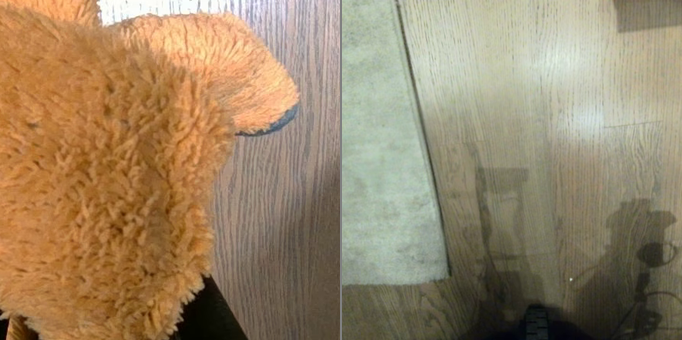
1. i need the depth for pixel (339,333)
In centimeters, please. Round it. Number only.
59
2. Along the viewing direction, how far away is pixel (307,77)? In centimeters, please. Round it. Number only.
49
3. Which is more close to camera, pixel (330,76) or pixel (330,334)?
pixel (330,76)
